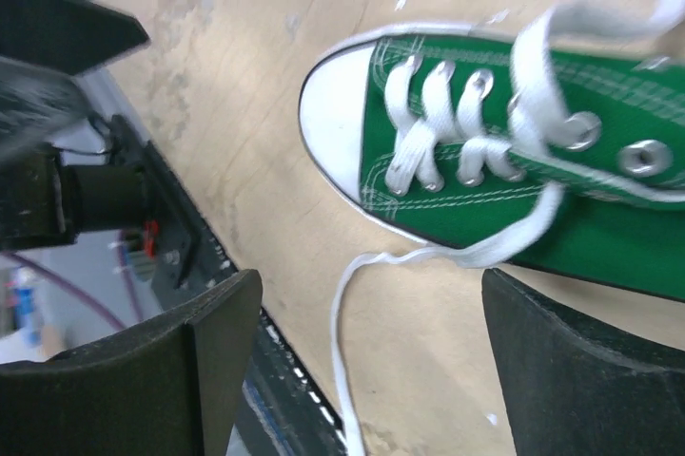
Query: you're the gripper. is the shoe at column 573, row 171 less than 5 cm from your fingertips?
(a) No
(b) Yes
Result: (a)
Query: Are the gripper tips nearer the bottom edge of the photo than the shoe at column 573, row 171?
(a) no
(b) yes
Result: (b)
